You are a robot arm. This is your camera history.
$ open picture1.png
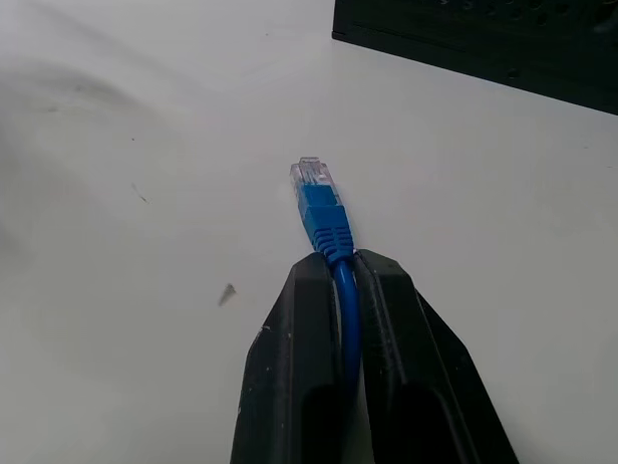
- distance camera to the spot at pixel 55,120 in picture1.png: 15.2 centimetres.
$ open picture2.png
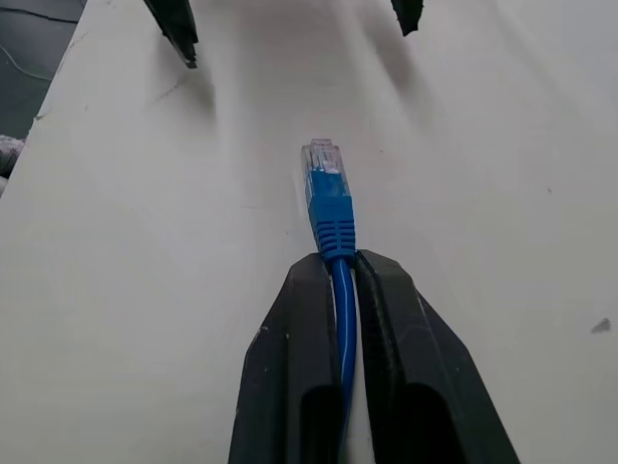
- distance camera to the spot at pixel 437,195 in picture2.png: 12.5 centimetres.
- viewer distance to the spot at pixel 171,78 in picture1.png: 17.6 centimetres.
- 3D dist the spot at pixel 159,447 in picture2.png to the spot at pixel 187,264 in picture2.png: 4.3 centimetres.
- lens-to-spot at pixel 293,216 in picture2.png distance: 11.6 centimetres.
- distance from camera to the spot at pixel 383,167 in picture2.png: 12.9 centimetres.
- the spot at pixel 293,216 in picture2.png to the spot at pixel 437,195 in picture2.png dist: 4.6 centimetres.
